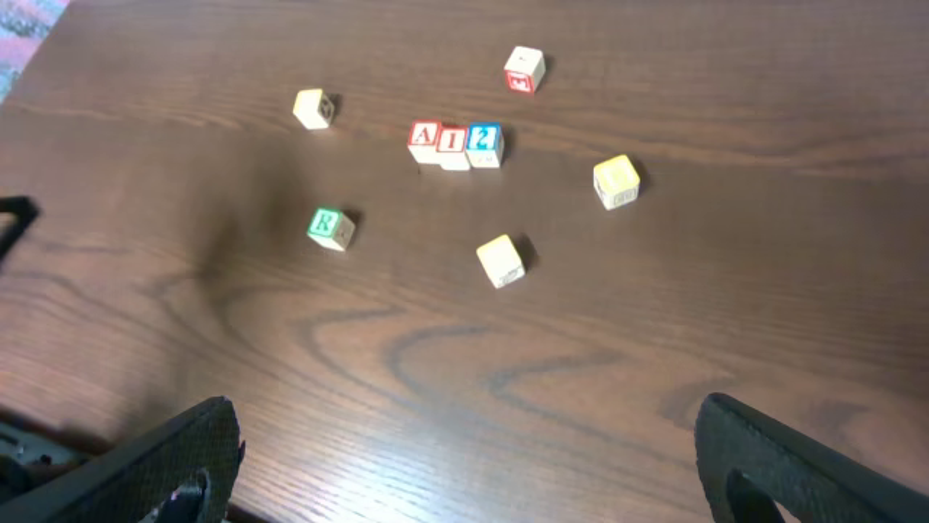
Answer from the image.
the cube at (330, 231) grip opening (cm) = 3.9
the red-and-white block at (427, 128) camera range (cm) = 46.8
